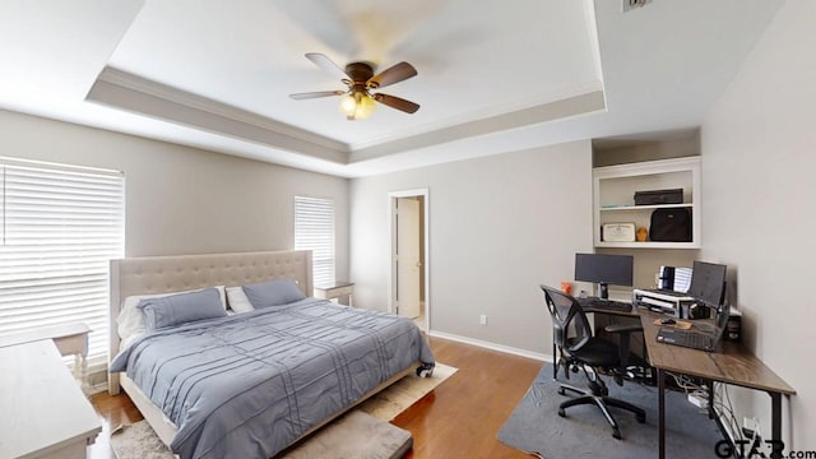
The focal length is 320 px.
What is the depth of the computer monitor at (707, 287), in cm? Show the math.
Edges: (717, 263), (709, 306)
Actual span ≈ 30.7 cm
Span in the image = √((717 - 709)² + (306 - 263)²) = 44 px
Distance = focal length · actual span / span in the image = 320 · 30.7 / 44 = 223.3 cm
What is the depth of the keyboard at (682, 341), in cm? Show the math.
Edges: (657, 334), (714, 343)
Actual span ≈ 35.2 cm
Span in the image = √((714 - 657)² + (343 - 334)²) = 58 px
Distance = focal length · actual span / span in the image = 320 · 35.2 / 58 = 194.2 cm
